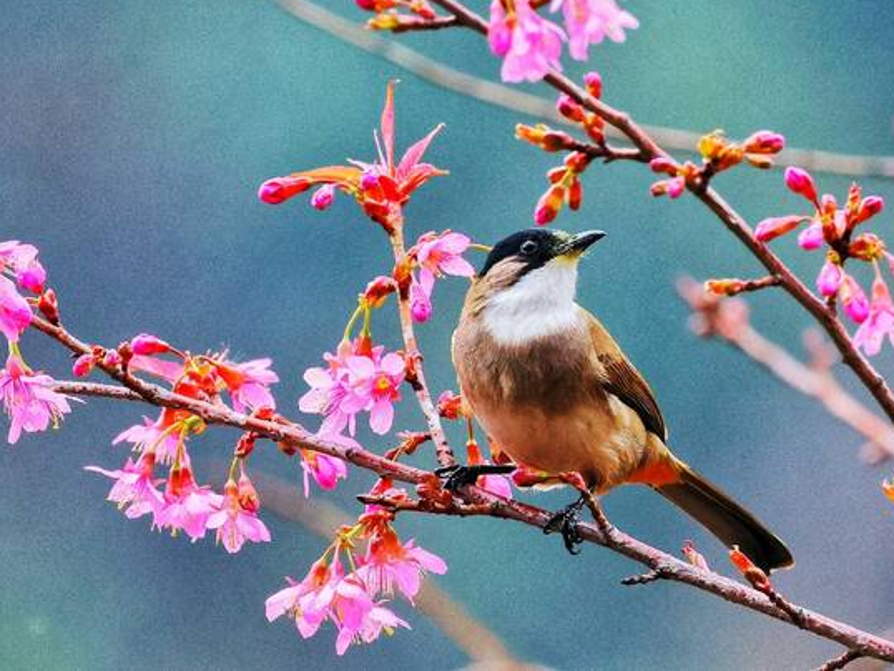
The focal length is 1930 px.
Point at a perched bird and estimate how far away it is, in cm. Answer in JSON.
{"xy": [575, 389], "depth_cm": 84.8}
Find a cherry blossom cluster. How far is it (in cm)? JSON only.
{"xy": [176, 439], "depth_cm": 70.2}
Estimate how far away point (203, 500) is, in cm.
70.9
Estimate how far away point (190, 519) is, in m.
0.708
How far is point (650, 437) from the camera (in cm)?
89.6
